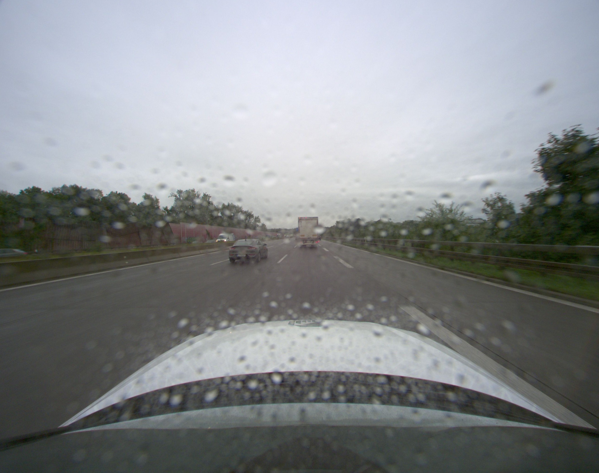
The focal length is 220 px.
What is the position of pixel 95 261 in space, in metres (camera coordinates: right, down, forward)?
(-10.24, 1.28, 11.01)

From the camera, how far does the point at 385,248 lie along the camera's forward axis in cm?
1963

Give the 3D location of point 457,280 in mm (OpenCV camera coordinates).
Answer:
(5007, 1470, 7305)

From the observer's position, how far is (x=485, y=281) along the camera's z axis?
7058 mm

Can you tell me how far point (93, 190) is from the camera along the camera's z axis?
2948 inches

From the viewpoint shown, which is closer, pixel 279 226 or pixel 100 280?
pixel 100 280

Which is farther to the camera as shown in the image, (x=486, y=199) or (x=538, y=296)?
(x=486, y=199)

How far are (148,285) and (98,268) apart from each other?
20.0 ft

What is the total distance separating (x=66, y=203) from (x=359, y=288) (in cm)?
8614

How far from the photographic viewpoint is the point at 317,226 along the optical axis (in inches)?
1100

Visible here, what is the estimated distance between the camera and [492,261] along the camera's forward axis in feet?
25.3

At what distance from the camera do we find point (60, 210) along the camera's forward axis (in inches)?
2269

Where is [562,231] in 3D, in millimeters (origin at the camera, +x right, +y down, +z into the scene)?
(10763, -165, 9314)

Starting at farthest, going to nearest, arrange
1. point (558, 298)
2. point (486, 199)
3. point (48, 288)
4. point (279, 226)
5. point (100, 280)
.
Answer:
point (279, 226), point (486, 199), point (100, 280), point (48, 288), point (558, 298)

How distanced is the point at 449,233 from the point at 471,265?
458 inches

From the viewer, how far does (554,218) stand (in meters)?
9.79

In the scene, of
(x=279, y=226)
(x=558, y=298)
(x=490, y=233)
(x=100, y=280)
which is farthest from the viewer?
(x=279, y=226)

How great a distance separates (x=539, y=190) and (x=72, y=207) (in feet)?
311

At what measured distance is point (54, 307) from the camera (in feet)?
16.9

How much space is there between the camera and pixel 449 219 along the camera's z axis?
20074mm

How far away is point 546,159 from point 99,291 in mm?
17738

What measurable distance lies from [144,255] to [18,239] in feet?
76.4
